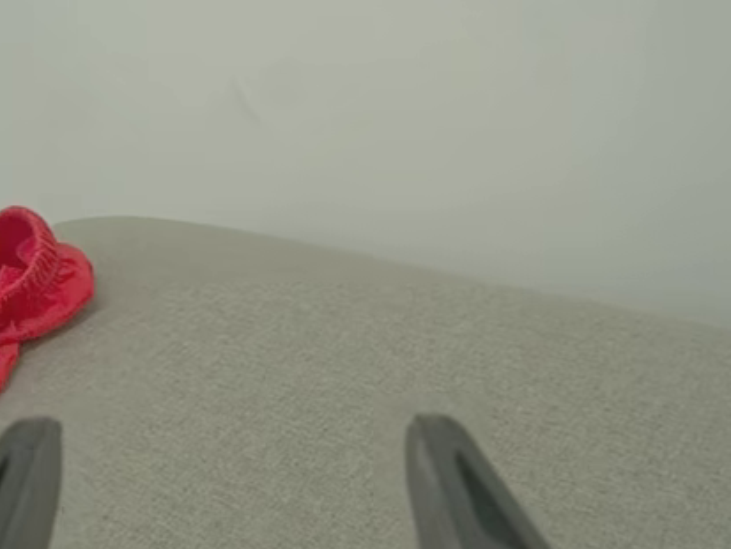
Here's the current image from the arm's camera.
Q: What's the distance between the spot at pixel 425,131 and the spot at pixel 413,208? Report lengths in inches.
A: 2
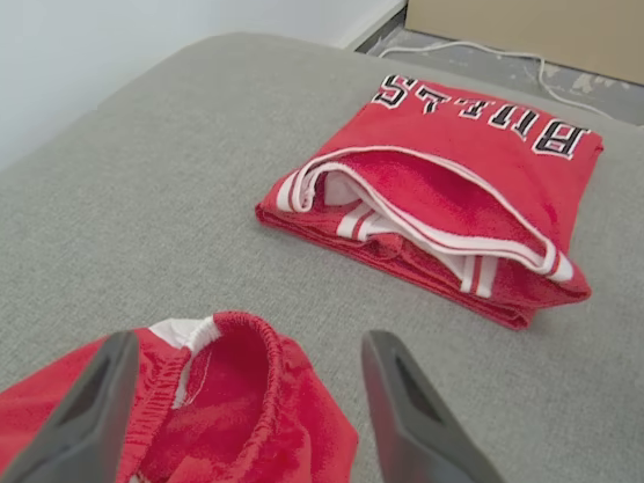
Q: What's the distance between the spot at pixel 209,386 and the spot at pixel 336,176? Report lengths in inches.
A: 5
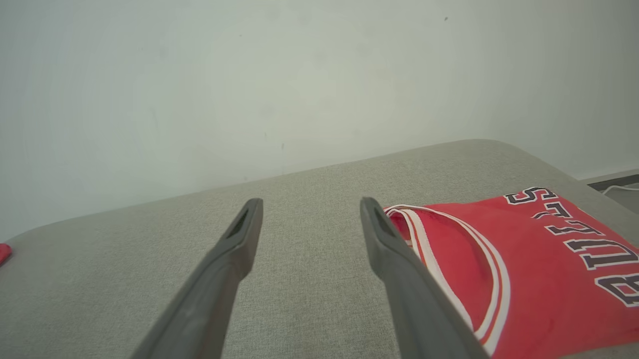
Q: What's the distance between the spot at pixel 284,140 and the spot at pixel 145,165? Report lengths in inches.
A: 13
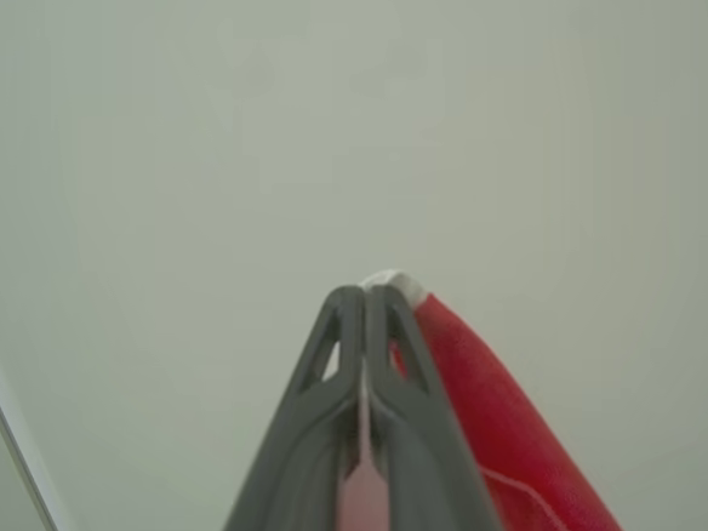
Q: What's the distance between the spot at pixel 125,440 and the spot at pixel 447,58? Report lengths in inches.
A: 22
